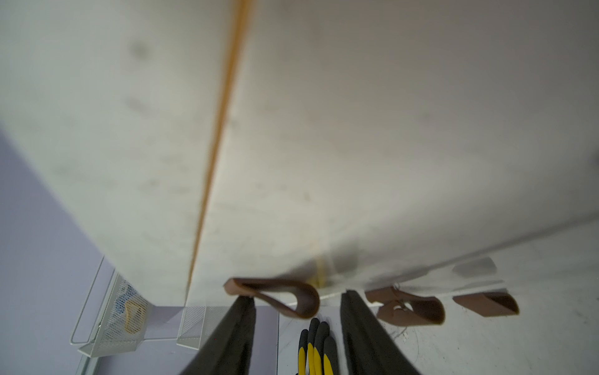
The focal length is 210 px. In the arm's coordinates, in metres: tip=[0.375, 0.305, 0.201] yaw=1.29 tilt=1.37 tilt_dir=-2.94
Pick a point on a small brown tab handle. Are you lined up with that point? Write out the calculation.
Small brown tab handle: pixel (238, 287)
Spot straight below the gripper: (310, 304)
Gap right in the image: about 0.001 m
Gap up in the image: about 0.004 m
Image right, in the arm's axes = (cos(yaw), sin(yaw)) = (cos(1.29), sin(1.29)) = (0.277, 0.961)
Image up, in the arm's axes = (-sin(yaw), cos(yaw)) = (-0.961, 0.277)
Move = gap right * image right + gap up * image up = 0.001 * (0.277, 0.961) + 0.004 * (-0.961, 0.277) = (-0.004, 0.002) m
New position = tip + move = (0.375, 0.305) + (-0.004, 0.002) = (0.371, 0.307) m
Length of the move = sqrt((-0.004)^2 + 0.002^2) = 0.004 m
Lined up (within 0.02 m)? 0.004 < 0.02, so yes
